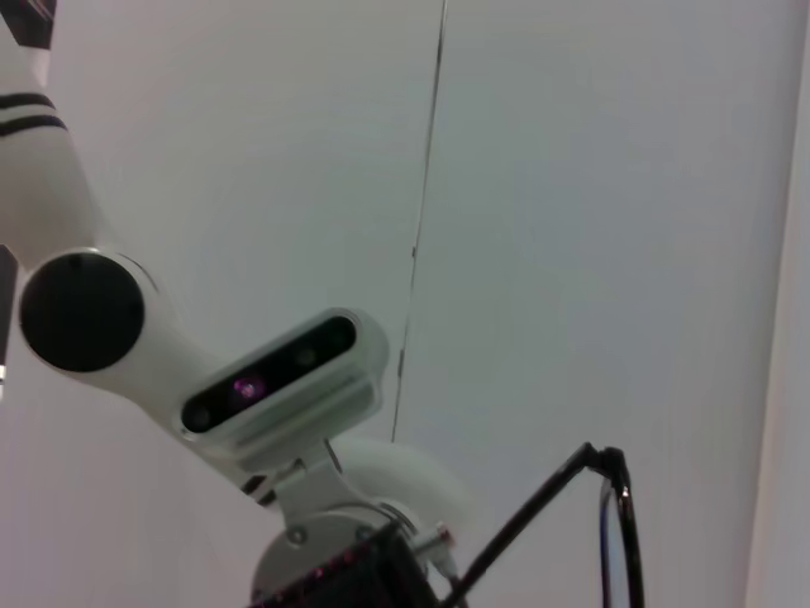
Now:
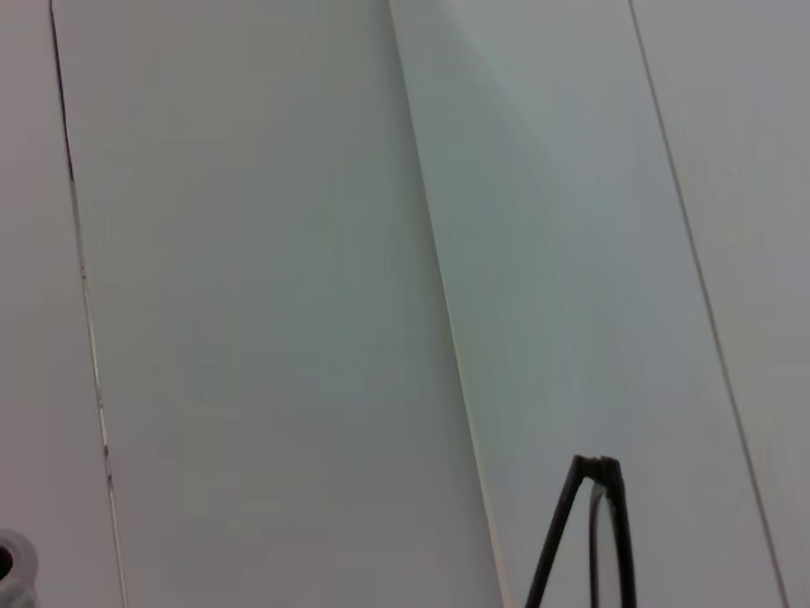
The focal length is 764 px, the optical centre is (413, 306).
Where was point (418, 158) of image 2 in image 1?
[791, 84]
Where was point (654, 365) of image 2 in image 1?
out of view
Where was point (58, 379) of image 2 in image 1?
[374, 219]
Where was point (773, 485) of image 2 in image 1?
out of view
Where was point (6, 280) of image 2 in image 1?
[354, 116]
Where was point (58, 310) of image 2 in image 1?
[389, 156]
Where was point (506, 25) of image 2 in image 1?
out of view
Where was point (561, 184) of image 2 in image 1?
out of view
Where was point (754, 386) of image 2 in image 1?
out of view
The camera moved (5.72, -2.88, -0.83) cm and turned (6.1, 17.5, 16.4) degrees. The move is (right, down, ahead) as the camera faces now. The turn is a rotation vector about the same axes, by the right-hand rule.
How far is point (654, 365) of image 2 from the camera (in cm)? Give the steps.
In image 1: out of view, so can't triangulate
Estimated depth ≈ 56.7 cm
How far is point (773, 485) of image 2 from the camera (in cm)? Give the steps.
In image 1: out of view, so can't triangulate
Estimated depth ≈ 48.3 cm
